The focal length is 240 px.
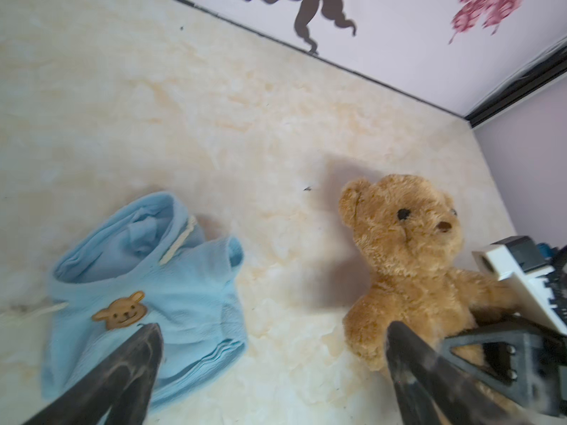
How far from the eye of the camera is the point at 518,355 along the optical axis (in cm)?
23.9

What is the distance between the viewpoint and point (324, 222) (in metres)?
0.356

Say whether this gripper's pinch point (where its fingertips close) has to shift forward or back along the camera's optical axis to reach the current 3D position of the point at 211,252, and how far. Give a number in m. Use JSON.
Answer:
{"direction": "forward", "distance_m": 0.127}

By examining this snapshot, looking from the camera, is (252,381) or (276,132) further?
(276,132)

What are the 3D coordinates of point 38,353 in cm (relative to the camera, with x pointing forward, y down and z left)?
(18.6, 10.7, 19.8)

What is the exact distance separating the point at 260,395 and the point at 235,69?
0.422m

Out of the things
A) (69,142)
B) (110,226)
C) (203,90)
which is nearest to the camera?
(110,226)

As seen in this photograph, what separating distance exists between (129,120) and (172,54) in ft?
0.432

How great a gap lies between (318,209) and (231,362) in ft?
0.702

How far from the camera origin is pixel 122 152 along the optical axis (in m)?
0.263

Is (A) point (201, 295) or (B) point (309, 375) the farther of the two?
(B) point (309, 375)

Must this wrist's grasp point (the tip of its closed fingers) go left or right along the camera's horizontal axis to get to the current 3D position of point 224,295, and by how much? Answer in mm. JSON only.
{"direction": "left", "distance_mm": 55}

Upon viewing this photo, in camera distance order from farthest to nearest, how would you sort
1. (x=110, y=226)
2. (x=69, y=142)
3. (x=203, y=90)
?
(x=203, y=90) > (x=69, y=142) > (x=110, y=226)

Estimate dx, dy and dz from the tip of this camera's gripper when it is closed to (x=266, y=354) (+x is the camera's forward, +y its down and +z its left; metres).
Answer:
(0.167, 0.096, 0.013)

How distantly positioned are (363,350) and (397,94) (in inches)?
22.28

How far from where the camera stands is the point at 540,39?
1.871ft

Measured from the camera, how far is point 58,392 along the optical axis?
17.9cm

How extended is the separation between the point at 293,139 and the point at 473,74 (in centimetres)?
57.7

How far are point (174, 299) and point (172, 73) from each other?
0.290 meters

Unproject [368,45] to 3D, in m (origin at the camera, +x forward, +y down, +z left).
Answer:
(0.525, -0.348, -0.187)

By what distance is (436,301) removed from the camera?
264mm

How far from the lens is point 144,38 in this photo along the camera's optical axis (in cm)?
32.6

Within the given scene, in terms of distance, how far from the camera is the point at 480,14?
50.6 centimetres

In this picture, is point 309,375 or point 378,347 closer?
point 378,347

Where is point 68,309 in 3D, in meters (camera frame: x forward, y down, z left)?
(0.191, 0.075, 0.179)

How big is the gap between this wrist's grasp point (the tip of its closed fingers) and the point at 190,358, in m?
0.175

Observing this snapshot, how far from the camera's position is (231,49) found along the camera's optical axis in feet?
1.294
